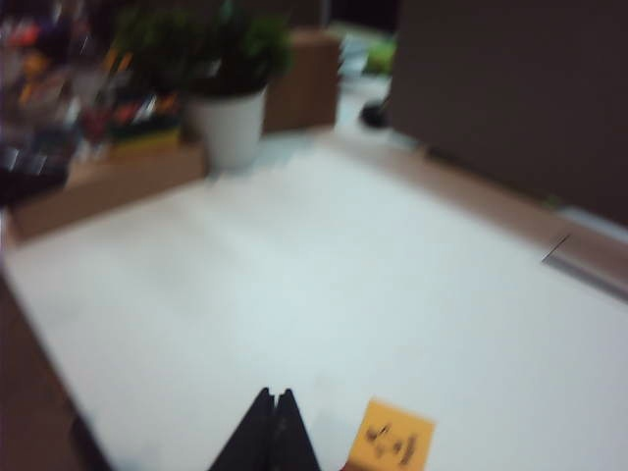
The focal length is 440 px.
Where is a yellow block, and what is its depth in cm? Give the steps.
Location: (392, 440)
Endpoints: (357, 432), (428, 453)
Span in the image = sqrt((428 - 357)^2 + (453 - 432)^2) = 74 px
Actual span ≈ 4.7 cm
Depth = focal length * actual span / span in the image = 440 * 4.7 / 74 = 27.9 cm
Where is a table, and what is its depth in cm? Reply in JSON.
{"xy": [295, 295], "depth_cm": 55.4}
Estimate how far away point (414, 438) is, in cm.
30.2
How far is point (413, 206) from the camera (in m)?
0.72
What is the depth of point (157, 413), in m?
0.42
